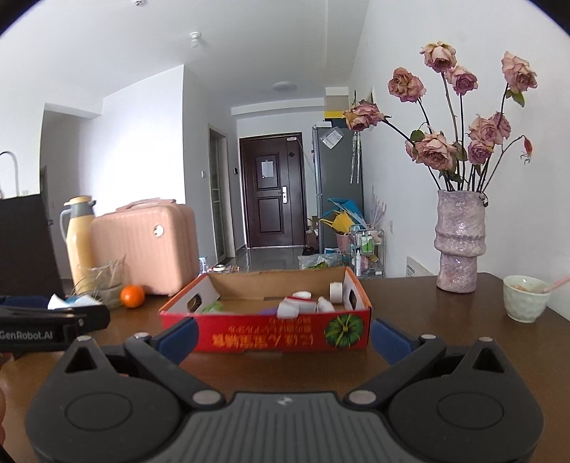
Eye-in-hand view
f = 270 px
As for the spot at pixel (x=269, y=92) and the spot at pixel (x=265, y=52), the farther away is the spot at pixel (x=269, y=92).
As for the spot at pixel (x=190, y=77) and the spot at pixel (x=128, y=242), the farther away is the spot at pixel (x=190, y=77).
As for the spot at pixel (x=475, y=218) and the spot at pixel (x=135, y=166), the farther away is the spot at pixel (x=135, y=166).
The z-distance from the camera to the spot at pixel (x=320, y=75) is 10.0ft.
